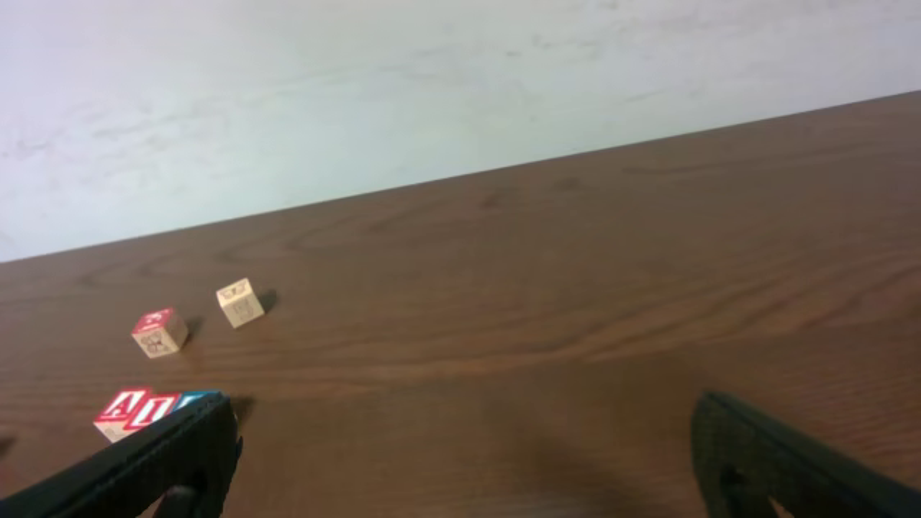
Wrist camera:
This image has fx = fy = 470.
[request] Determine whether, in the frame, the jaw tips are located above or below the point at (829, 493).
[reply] In the frame, the jaw tips are above the point at (829, 493).
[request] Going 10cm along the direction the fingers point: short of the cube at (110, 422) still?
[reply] Yes
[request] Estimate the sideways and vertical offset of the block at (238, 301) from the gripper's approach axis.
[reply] Go 20.1cm to the left and 14.3cm down.
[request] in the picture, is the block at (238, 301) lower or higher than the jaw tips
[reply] In the picture, the block at (238, 301) appears higher than the jaw tips.
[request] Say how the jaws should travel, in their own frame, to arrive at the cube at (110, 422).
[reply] Shift 24.2cm to the left, 16.8cm down and 17.2cm forward.
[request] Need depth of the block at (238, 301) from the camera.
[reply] Maybe 42.6cm.
